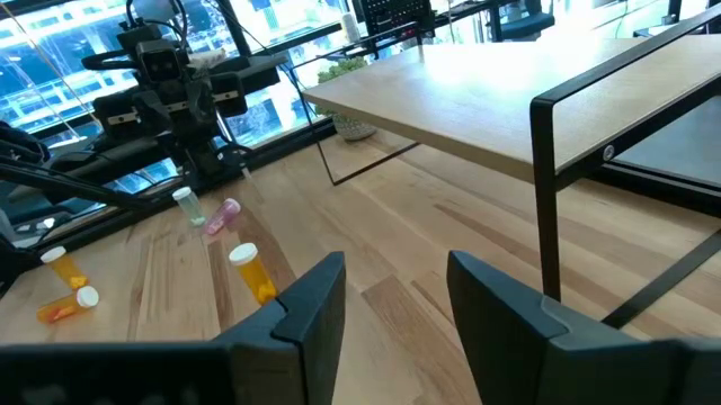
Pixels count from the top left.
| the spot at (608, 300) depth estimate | 26.3 centimeters |
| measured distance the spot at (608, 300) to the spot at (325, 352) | 26.7 centimeters |
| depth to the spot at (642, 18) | 342.1 centimeters |
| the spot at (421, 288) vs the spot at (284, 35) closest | the spot at (421, 288) |
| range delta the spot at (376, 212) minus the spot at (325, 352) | 38.3 centimeters |
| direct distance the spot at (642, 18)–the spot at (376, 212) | 431.0 centimeters |
